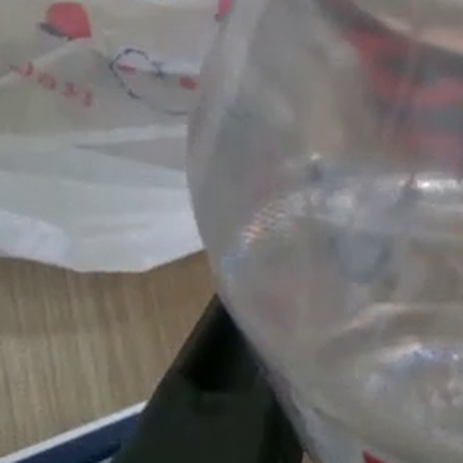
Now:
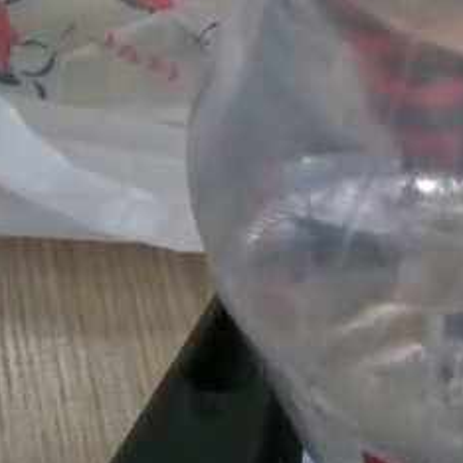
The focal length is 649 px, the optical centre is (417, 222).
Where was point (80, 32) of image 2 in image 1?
[1, 61]
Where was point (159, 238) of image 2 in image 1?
[64, 261]
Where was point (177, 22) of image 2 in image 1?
[93, 50]
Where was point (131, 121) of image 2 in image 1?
[47, 145]
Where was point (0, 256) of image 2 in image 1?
out of view
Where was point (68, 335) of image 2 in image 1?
out of view
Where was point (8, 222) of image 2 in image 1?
out of view
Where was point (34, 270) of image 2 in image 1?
out of view
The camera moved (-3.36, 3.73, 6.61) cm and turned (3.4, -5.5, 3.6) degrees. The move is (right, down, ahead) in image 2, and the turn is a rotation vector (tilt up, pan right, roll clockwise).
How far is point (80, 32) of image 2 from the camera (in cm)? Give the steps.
Match in image 1: (1, 61)
Lens distortion: small
Corrected for the turn = (1, 61) rotated by (-3.4, 5.5, -3.6) degrees = (81, 132)
Parallax in y = 132 - 32 = 100 px
Pixels from centre = 132 - 222 = -90 px
Depth = (focal length * move down - pixels from centre * move ahead) / parallax = (649 * 3.73 - (-90) * 6.61) / 100 = (2420.77 - (-594.9)) / 100 = 3015.67 / 100 = 30.2 cm
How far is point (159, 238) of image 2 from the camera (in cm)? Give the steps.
Match in image 1: (64, 261)
Lens distortion: small
Corrected for the turn = (64, 261) rotated by (-3.4, 5.5, -3.6) degrees = (143, 317)
Parallax in y = 317 - 238 = 79 px
Pixels from centre = 317 - 222 = 95 px
Depth = (focal length * move down - pixels from centre * move ahead) / parallax = (649 * 3.73 - 95 * 6.61) / 79 = (2420.77 - 627.95) / 79 = 1792.82 / 79 = 22.7 cm
